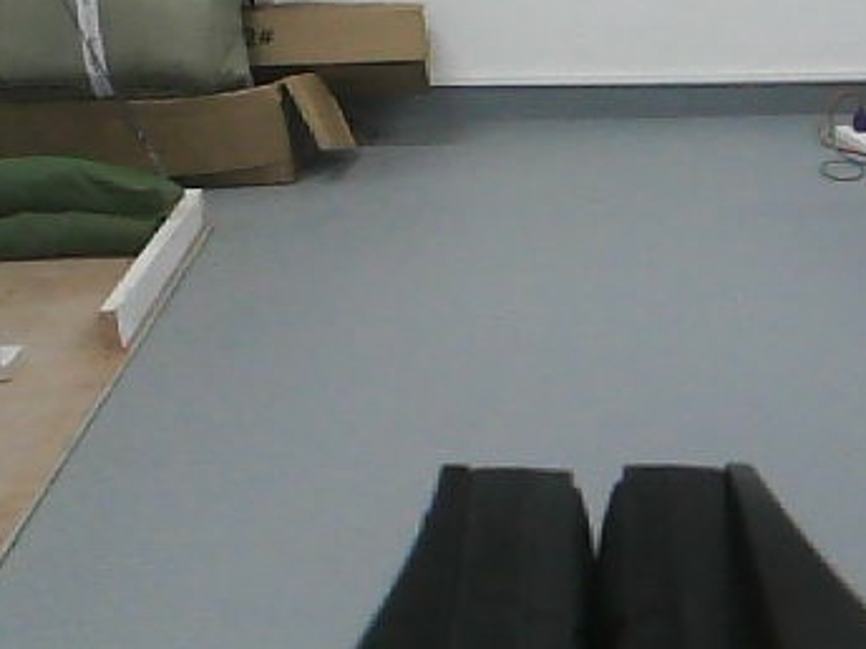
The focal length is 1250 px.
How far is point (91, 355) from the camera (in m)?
2.169
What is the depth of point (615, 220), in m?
2.834
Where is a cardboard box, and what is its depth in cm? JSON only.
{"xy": [358, 46], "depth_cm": 322.5}
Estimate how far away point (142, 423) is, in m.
1.974
